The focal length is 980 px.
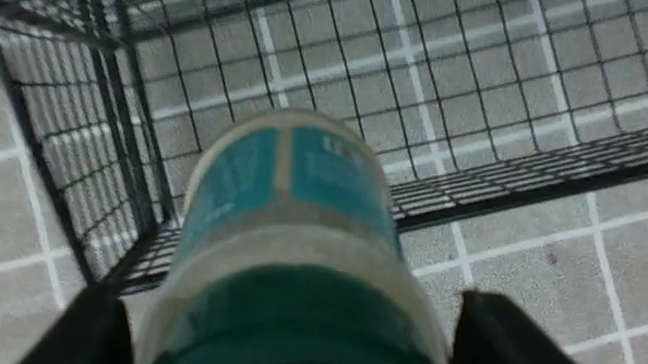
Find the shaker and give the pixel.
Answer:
[279,204]

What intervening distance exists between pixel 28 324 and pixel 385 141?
15.0 centimetres

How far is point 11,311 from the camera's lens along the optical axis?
0.368 m

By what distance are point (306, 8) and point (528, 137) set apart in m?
0.096

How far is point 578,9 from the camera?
0.370 meters

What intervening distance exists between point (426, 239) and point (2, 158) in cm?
16.2

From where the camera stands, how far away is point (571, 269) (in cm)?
37.4

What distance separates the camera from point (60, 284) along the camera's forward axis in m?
0.368

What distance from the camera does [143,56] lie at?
0.365 meters

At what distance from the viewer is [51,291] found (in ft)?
1.209

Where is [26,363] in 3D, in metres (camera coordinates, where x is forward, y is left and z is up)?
(0.096, 0.029, -0.018)

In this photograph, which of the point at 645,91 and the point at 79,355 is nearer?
the point at 79,355

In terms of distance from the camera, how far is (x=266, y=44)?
1.202ft

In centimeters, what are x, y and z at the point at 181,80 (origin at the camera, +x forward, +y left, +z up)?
(36.5, 5.3, 3.8)

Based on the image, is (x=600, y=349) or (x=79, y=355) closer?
(x=79, y=355)

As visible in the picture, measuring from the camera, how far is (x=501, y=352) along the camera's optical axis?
100mm

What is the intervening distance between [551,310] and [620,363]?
32 mm
